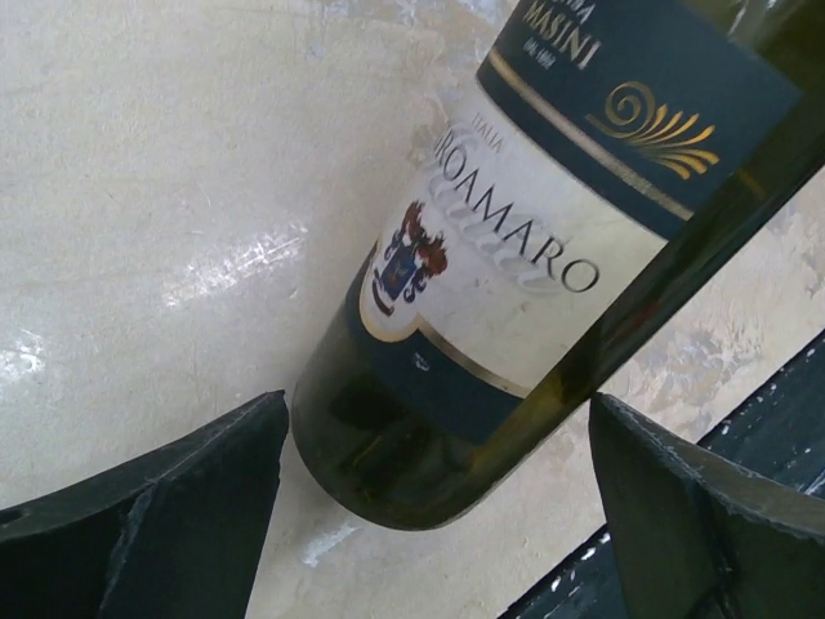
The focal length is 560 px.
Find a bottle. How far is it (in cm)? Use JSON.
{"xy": [652, 115], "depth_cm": 9.6}
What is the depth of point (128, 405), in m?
0.178
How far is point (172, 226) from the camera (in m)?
0.189
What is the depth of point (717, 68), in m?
0.091
